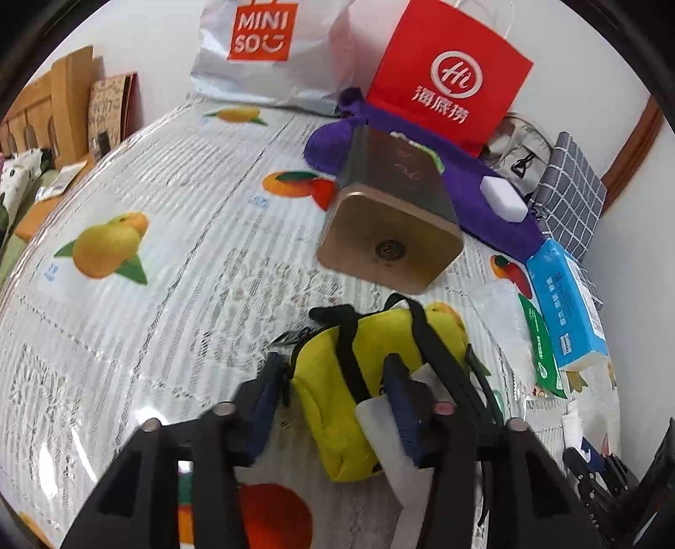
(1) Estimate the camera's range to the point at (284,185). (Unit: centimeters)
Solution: 20.8cm
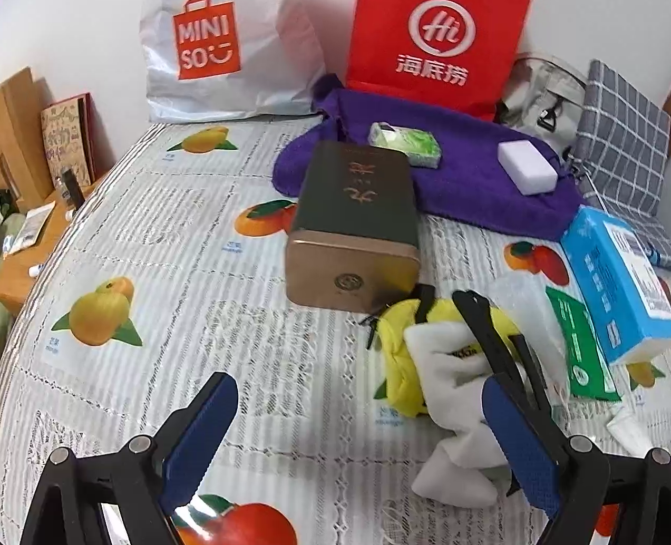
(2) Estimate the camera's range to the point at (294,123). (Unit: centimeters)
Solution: 39.3cm
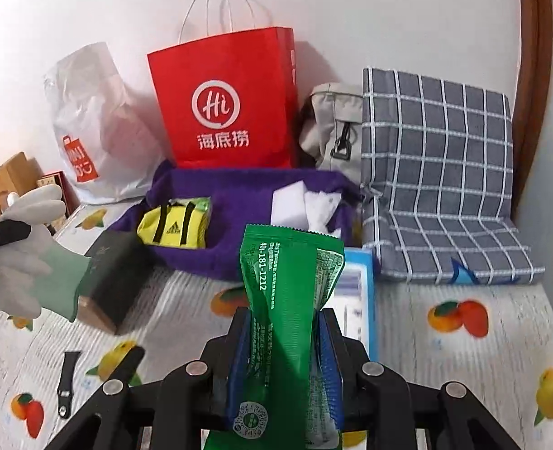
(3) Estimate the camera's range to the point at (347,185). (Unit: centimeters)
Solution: 41.2cm
